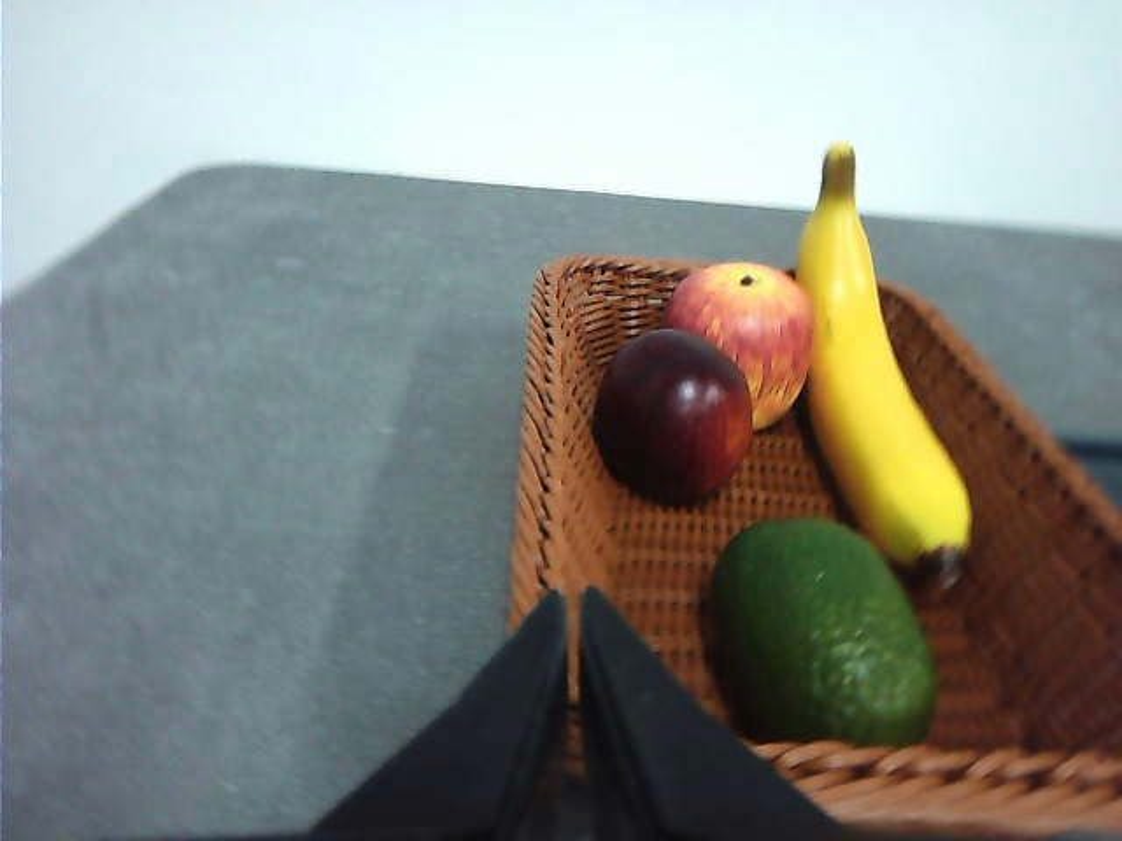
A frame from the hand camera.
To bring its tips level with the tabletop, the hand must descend 0.115 meters.
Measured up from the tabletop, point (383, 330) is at 0.000 meters.
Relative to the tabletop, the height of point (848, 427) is 0.037 meters.
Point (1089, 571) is 0.046 meters above the tabletop.
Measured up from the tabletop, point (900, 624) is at 0.057 meters.
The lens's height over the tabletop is 0.205 meters.
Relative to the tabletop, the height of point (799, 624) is 0.053 meters.
